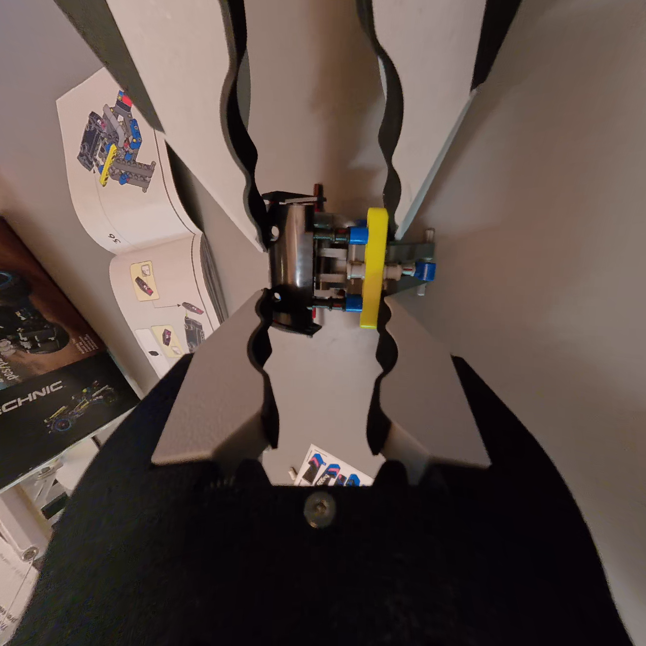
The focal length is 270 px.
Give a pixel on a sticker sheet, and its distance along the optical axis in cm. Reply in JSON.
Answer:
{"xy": [332, 470], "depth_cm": 24.9}

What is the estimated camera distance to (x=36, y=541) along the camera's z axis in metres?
0.274

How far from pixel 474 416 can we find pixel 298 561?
54 millimetres

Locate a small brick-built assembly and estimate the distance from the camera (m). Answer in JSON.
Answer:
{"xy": [328, 265], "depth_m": 0.135}

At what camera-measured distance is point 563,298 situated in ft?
0.504

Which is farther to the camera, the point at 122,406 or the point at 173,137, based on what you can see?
the point at 122,406

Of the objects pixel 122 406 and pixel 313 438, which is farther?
pixel 122 406

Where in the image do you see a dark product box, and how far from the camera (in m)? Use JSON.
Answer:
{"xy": [52, 384], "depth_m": 0.250}

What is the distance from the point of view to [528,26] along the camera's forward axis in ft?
0.414

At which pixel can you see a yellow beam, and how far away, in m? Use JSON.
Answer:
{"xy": [374, 265], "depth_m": 0.123}

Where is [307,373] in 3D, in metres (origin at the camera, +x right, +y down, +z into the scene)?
(-0.013, 0.042, 0.226)

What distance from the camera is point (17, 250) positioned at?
11.13 inches

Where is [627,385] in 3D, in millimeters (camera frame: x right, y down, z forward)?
(175, 36, 156)

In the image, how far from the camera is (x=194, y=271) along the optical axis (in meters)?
0.214

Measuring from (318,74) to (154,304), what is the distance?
0.687ft

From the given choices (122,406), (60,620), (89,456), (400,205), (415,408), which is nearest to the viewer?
(60,620)

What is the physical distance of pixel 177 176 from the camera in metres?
0.209

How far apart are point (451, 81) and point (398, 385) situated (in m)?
0.084

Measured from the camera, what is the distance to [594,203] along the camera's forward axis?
137 millimetres

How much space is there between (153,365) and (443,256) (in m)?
0.283

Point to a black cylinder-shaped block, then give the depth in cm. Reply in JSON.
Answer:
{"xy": [290, 258], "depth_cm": 12.5}

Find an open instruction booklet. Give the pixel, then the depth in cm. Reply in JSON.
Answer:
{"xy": [140, 216], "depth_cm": 21.2}

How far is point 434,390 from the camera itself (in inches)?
3.13
